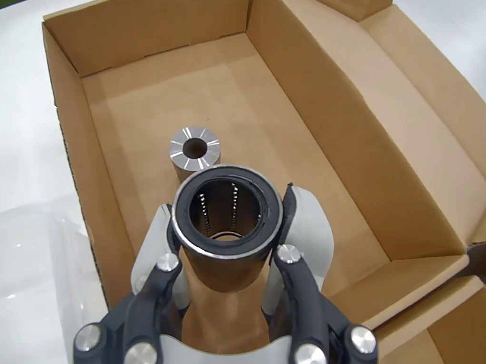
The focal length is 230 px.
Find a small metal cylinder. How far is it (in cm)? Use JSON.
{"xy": [194, 150], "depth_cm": 17.2}
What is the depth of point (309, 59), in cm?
20.1
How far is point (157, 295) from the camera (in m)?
0.075
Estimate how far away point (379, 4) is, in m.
0.302
